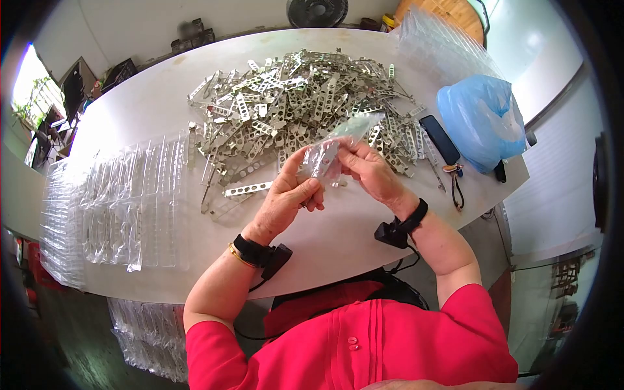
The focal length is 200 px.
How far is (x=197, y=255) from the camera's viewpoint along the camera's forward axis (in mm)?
354

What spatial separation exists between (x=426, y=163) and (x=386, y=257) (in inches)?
10.45

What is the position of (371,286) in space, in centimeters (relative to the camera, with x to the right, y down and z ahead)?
(16.0, 24.8, 41.0)

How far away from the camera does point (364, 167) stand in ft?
0.990

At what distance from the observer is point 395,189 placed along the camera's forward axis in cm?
30.0

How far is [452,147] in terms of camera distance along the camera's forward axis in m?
0.481

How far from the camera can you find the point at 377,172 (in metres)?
0.294

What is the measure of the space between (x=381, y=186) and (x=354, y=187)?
5.08 inches

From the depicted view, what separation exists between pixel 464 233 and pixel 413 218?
4.158 feet

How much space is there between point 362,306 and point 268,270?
0.175m

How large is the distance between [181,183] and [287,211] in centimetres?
28.5

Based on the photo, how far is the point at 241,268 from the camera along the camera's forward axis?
29.9 cm

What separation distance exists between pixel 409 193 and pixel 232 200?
1.119ft

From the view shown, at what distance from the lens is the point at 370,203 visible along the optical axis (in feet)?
1.370

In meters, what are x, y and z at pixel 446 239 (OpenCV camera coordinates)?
(0.250, 0.100, 0.275)

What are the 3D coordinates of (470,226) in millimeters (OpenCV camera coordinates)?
(1270, 335, 1104)

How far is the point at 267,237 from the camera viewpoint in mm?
316

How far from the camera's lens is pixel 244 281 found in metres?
0.303
